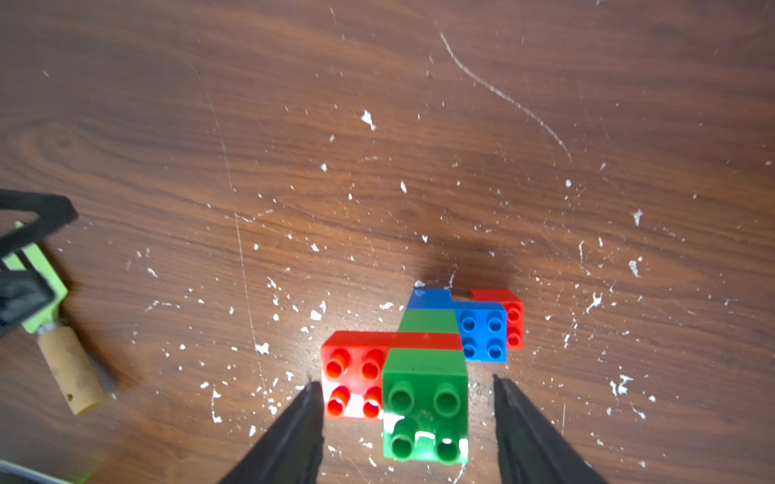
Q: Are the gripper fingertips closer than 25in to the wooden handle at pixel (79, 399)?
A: Yep.
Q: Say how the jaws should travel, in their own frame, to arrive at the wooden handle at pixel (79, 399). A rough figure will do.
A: Left by 29cm; down by 14cm; forward by 10cm.
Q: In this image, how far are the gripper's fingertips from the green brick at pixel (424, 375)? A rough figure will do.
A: 1cm.
